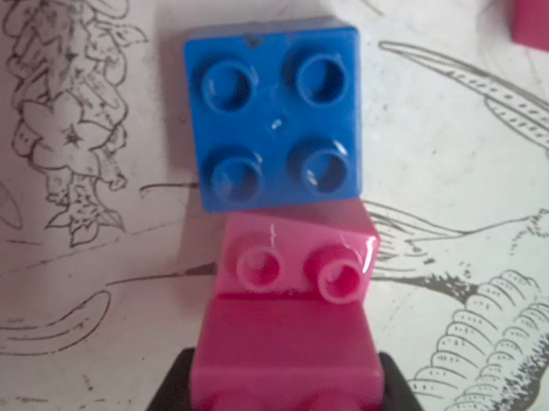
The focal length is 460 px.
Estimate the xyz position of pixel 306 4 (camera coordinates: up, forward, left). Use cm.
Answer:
(4.0, 9.3, -0.7)

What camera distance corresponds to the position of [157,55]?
0.10 m

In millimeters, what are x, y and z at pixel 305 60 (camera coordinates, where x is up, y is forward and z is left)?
(24, 77, -5)

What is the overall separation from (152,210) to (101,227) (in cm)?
1.2

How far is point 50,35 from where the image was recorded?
0.09 meters

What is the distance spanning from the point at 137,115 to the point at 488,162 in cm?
8.3

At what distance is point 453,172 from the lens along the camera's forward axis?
0.11 meters

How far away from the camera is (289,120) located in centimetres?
8.4

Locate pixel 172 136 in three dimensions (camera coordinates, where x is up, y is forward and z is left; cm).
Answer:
(1.5, 10.4, 2.3)

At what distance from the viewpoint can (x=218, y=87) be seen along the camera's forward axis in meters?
0.08

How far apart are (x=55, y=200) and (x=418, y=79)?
0.09 meters

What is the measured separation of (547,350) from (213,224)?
0.327 feet

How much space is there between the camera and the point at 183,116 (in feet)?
0.34

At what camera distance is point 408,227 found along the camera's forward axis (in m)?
0.12

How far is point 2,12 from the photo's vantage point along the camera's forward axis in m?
0.09

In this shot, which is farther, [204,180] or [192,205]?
[192,205]

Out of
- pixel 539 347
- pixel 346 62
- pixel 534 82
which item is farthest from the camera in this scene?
pixel 539 347

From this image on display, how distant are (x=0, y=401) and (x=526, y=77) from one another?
15.2 centimetres

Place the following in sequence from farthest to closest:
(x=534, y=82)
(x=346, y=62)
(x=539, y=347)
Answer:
1. (x=539, y=347)
2. (x=534, y=82)
3. (x=346, y=62)

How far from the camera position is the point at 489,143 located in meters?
0.11

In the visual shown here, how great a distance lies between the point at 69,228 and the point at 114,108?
0.099 feet

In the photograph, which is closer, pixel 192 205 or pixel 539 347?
pixel 192 205

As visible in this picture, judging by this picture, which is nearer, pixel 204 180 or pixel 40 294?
pixel 204 180
